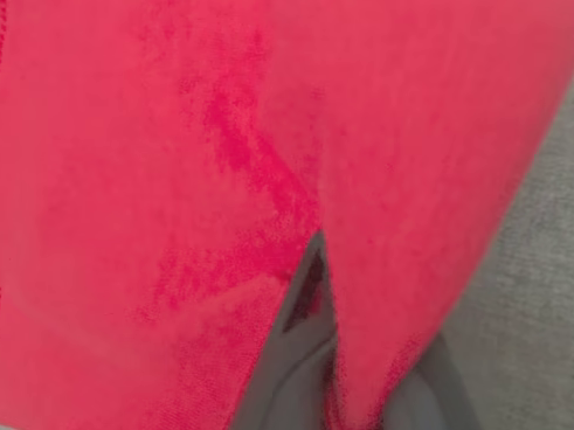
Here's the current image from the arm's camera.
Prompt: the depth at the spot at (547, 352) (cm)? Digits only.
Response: 13.0

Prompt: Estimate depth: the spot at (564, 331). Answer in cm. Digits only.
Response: 12.9

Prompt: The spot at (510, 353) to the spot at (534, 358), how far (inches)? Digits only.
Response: 0.2

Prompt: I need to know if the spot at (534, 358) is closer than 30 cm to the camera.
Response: yep

